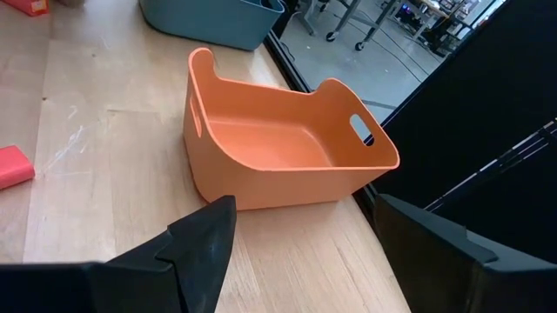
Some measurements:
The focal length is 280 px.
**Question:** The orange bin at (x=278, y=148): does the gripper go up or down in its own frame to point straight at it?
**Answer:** It's down in the gripper's frame.

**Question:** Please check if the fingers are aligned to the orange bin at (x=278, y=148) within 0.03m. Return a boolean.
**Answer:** false

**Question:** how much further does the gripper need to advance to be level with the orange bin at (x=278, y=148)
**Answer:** 0.22m in the pointing direction.

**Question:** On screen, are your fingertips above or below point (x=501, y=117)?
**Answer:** In the picture, the fingertips are below point (x=501, y=117).

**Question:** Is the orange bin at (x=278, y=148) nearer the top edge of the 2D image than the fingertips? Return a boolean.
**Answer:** True.

